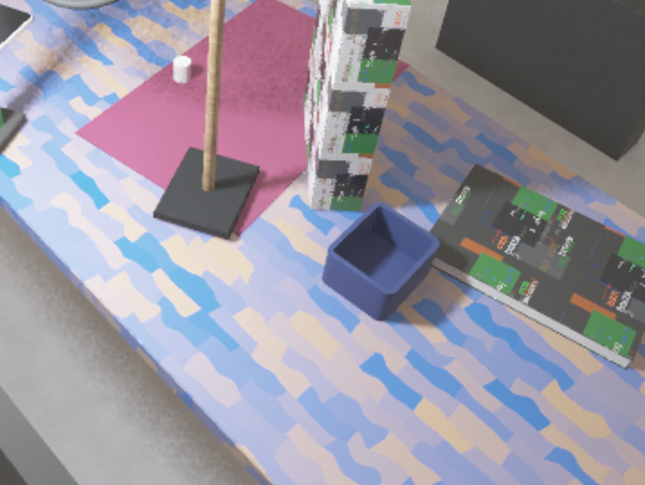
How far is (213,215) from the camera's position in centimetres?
94.6

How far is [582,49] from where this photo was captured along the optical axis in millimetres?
2373

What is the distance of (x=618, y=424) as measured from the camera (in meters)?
0.872

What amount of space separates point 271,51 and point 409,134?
0.791ft

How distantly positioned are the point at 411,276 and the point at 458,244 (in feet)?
0.346

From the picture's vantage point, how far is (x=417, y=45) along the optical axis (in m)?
2.747

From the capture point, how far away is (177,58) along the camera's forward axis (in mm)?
1091

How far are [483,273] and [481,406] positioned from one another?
6.16 inches

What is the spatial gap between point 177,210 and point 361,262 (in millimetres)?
219

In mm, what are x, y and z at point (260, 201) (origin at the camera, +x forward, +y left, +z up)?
(989, 75, 50)

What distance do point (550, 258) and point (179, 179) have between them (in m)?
0.440

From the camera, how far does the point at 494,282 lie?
0.941m

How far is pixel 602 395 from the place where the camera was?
0.891 m

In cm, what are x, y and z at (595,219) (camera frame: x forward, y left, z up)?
(104.9, -33.6, 3.1)

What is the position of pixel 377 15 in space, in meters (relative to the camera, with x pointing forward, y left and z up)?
(0.777, -0.053, 0.217)

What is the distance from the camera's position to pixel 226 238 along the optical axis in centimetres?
94.2

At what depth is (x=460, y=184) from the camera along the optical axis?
1.055 meters
